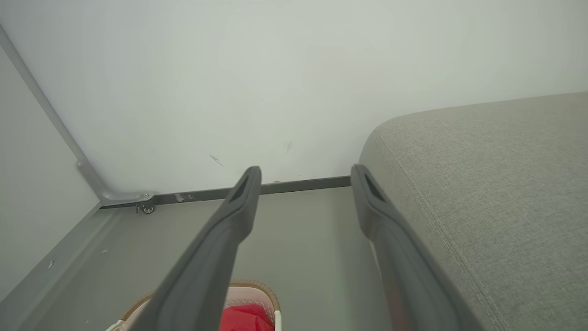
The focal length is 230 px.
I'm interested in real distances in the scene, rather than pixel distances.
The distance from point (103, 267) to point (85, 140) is 18.2 inches.
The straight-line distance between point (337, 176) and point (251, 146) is 13.3 inches.
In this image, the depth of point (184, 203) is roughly 37.1 inches.
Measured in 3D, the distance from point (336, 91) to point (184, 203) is 28.7 inches.
